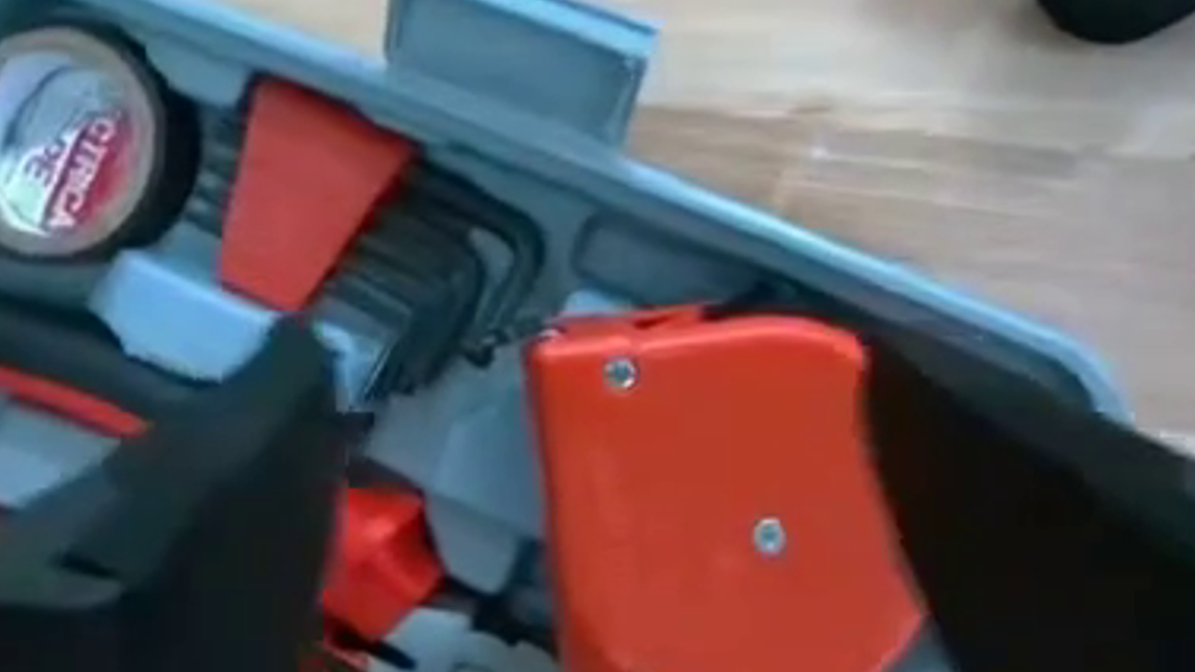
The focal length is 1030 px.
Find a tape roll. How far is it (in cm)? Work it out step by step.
Position in the image: (64, 131)
Edges: (68, 26), (68, 258)
Size in pixels = 258 − 26 = 232 px
Real size ≈ 4.1 cm
Depth = focal length × real size / size in pixels = 1030 × 4.1 / 232 = 18.2 cm
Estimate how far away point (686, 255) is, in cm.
17.2
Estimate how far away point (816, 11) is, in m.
0.18
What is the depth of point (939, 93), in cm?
17.6
